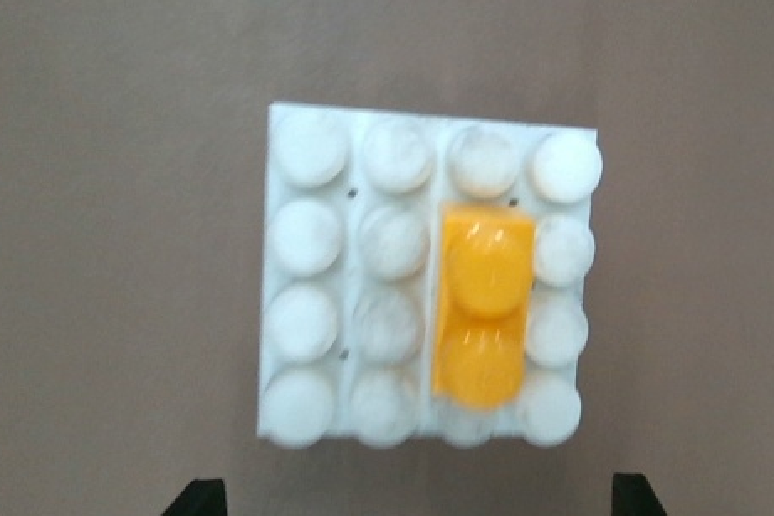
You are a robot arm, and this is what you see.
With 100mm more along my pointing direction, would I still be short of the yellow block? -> Nope.
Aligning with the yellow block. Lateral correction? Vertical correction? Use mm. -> The sideways and vertical offset from the gripper's axis to the yellow block is 17mm right and 38mm up.
